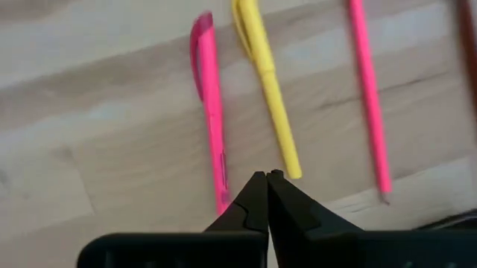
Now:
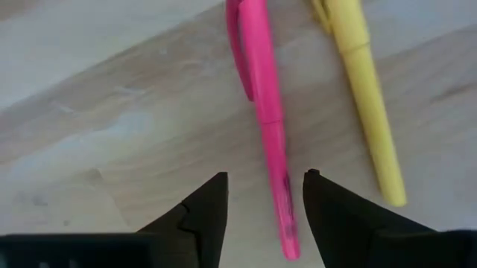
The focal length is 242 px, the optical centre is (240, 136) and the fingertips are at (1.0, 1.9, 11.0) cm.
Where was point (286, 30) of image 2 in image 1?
[226, 57]
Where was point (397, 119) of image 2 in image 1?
[295, 121]
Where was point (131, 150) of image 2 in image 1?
[103, 130]
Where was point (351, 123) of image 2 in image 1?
[266, 122]
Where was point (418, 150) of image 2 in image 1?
[308, 142]
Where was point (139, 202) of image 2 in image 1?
[102, 176]
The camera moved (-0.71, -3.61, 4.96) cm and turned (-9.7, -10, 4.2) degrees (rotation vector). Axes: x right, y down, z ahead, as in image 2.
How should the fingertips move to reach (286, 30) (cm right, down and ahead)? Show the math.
Match in image 1: (226, 57)
Lens distortion: small
Without the rotation = (226, 57) rotated by (9.7, 10, -4.2) degrees = (261, 8)
Shift in x = 261 - 286 = -25 px
Pixels from centre = 261 - 240 = 21 px
Depth = (focal length * move right - pixels from centre * move ahead) / shift = (242 * (-0.71) - 21 * 4.96) / (-25) = (-171.82 - 104.16) / (-25) = -275.98 / (-25) = 11.0 cm
Right of the camera = (x - centre x) * depth / focal length = (286 - 240) * 11.0 / 242 = 2.1 cm
Down from the camera = (y - centre y) * depth / focal length = (30 - 136) * 11.0 / 242 = -4.8 cm
Offset = (right, down, depth) - fingertips = (2.1, -4.8, 11.0) - (1.0, 1.9, 11.0) = (1.1, -6.7, 0.0) cm
Is that point where the fingertips would close? no
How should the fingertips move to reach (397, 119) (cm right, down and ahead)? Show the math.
Match in image 1: (295, 121)
Lens distortion: small
Without the rotation = (295, 121) rotated by (9.7, 10, -4.2) degrees = (341, 71)
Shift in x = 341 - 397 = -56 px
Pixels from centre = 341 - 240 = 101 px
Depth = (focal length * move right - pixels from centre * move ahead) / shift = (242 * (-0.71) - 101 * 4.96) / (-56) = (-171.82 - 500.96) / (-56) = -672.78 / (-56) = 12.0 cm
Right of the camera = (x - centre x) * depth / focal length = (397 - 240) * 12.0 / 242 = 7.8 cm
Down from the camera = (y - centre y) * depth / focal length = (119 - 136) * 12.0 / 242 = -0.8 cm
Offset = (right, down, depth) - fingertips = (7.8, -0.8, 12.0) - (1.0, 1.9, 11.0) = (6.8, -2.7, 1.0) cm
Is that point where the fingertips would close? no
